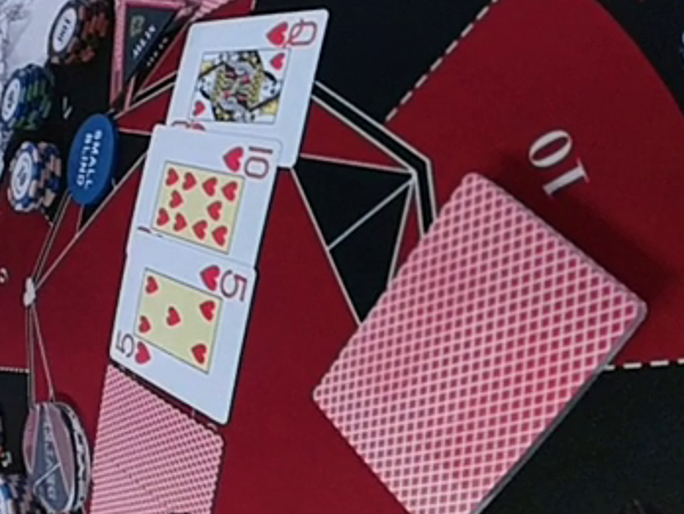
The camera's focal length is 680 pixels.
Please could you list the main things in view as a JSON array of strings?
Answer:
["face-up playing cards", "face-down playing cards", "poker chips", "small blind button", "red and black table surface"]
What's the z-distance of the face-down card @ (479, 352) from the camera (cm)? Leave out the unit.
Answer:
18.1
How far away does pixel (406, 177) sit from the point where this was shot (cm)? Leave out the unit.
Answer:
21.8
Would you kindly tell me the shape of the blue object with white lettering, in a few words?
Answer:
A round, flat disc
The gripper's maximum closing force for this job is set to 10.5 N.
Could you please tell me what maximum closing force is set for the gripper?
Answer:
10.5 N
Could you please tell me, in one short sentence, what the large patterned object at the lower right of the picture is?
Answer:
It is a face-down playing card or deck with a red and white crisscross back.
